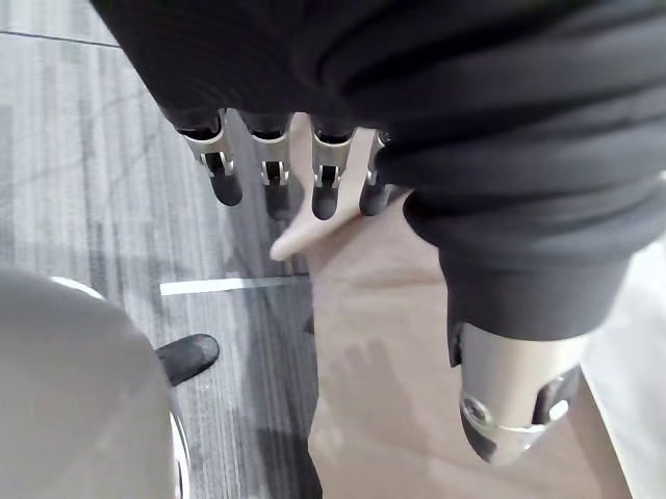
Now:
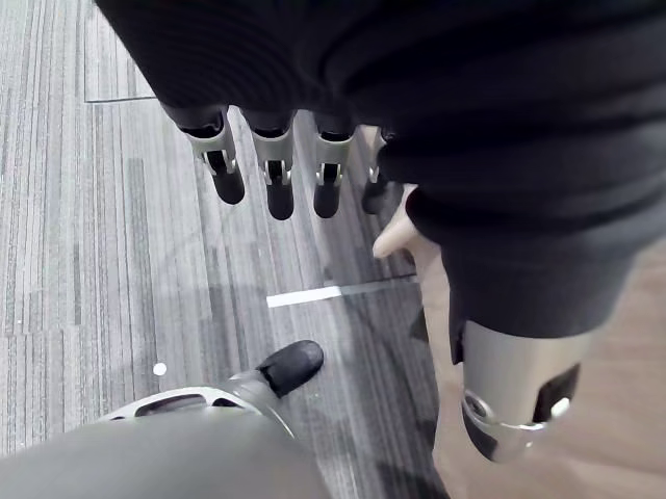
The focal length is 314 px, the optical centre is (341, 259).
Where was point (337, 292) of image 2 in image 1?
[239, 284]
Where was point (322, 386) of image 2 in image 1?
[214, 377]
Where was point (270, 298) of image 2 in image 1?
[164, 286]
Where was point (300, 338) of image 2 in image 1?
[195, 329]
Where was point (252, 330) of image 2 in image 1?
[138, 318]
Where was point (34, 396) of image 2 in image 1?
out of view
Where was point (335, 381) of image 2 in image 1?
[228, 372]
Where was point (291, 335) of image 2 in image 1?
[186, 325]
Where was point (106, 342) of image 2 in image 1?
out of view
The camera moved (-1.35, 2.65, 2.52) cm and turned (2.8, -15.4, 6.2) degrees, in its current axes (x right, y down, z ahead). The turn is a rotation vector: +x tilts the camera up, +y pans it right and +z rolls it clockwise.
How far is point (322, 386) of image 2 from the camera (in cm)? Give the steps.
Match in image 1: (214, 377)
Lens distortion: small
With the camera's turn undone = (214, 377) rotated by (-2.8, 15.4, -6.2) degrees = (316, 395)
Disparity in y = 395 − 386 = 9 px, too small to triangulate
Depth ≈ 56.8 cm
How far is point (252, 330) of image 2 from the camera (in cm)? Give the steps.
Match in image 1: (138, 318)
Lens distortion: small
With the camera's turn undone = (138, 318) rotated by (-2.8, 15.4, -6.2) degrees = (248, 341)
Disparity in y = 341 − 330 = 11 px
Pixels from centre = 341 − 259 = 82 px
Depth = (focal length × move down − pixels from centre × move ahead) ÷ disparity = (314 × 2.65 − 82 × 2.52) ÷ 11 = (832.1 − 206.64) ÷ 11 = 625.46 ÷ 11 = 56.9 cm
